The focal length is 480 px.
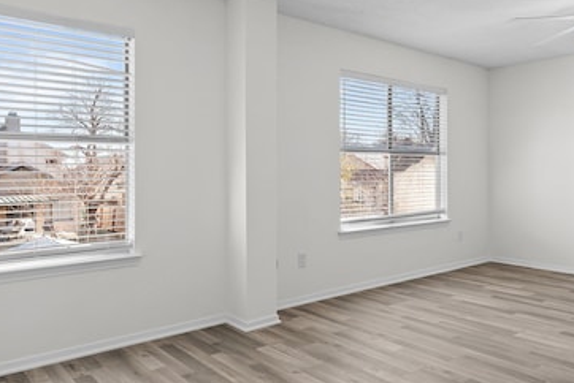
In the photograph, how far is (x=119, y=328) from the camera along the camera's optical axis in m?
3.36

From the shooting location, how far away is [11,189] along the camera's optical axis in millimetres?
2937

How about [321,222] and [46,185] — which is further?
[321,222]

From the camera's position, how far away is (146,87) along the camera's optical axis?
345 cm

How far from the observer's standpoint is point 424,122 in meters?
5.95

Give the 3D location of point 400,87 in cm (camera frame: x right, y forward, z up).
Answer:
(130, 558, 121)

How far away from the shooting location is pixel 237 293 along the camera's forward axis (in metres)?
3.87

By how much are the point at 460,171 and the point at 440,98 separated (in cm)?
99

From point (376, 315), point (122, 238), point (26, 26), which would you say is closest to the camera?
point (26, 26)

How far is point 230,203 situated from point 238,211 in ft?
0.40

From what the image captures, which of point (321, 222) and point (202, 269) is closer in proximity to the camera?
point (202, 269)

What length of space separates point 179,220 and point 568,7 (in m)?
3.71

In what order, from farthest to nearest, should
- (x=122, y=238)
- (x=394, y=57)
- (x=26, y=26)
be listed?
(x=394, y=57) → (x=122, y=238) → (x=26, y=26)

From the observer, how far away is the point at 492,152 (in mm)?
6768

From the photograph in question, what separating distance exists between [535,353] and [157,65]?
335cm

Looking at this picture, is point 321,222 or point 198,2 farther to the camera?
point 321,222

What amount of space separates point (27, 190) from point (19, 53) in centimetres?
88

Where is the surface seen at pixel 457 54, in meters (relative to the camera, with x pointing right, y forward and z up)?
(2.05, 5.90, 1.67)

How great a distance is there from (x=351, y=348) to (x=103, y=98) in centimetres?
248

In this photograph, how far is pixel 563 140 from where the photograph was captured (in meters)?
6.07

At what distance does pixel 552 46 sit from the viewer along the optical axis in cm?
550

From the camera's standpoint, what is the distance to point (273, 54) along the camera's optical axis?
3.89 m

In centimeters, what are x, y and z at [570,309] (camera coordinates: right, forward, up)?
(253, 450, -106)
